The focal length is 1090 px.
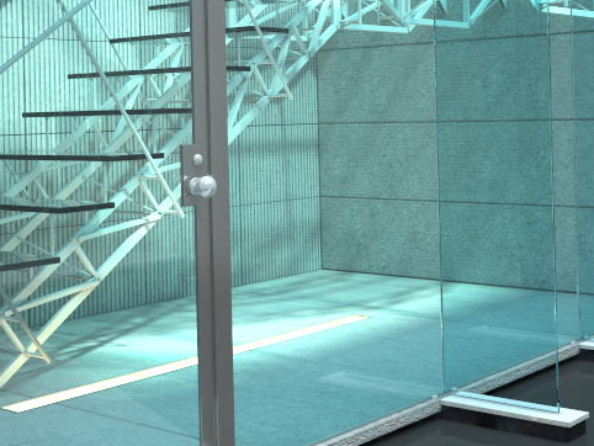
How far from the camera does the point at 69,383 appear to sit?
230 centimetres

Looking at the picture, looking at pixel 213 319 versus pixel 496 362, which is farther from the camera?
pixel 496 362

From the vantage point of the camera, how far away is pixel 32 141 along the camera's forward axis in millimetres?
2192

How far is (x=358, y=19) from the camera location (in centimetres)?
301

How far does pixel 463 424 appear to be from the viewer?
10.9 feet

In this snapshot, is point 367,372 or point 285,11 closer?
point 285,11

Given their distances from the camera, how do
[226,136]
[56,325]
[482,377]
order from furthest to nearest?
[482,377] > [226,136] > [56,325]

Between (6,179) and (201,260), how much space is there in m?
0.58

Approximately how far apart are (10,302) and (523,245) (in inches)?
62.7

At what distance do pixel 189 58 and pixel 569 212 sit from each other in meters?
2.02

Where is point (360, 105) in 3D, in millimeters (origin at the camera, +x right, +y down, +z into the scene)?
(177, -328, 3034)

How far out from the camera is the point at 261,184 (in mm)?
2731

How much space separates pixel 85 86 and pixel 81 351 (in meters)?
0.56

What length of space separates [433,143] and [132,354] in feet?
4.24

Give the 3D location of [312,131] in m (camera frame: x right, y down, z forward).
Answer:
(0.04, -0.24, 2.88)

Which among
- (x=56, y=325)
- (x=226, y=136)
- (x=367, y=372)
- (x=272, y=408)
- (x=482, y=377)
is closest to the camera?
(x=56, y=325)

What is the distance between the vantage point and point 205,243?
2587 millimetres

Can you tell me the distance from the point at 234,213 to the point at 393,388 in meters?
0.86

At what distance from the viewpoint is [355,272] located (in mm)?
3050

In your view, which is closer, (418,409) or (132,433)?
(132,433)

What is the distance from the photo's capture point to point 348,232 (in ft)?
9.89

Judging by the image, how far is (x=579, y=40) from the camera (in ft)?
13.2

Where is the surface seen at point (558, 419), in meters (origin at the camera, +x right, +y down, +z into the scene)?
(0.73, 0.54, 3.13)
